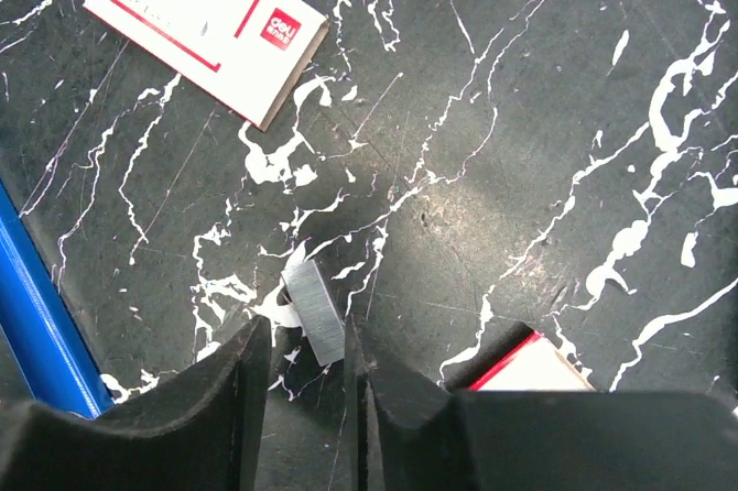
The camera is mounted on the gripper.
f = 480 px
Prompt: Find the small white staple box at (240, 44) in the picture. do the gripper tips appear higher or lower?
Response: lower

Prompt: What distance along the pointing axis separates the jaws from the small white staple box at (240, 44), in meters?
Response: 0.066 meters

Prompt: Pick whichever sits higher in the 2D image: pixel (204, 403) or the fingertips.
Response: the fingertips

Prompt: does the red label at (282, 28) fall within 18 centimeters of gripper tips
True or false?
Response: true

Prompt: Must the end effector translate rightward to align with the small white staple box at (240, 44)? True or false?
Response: false

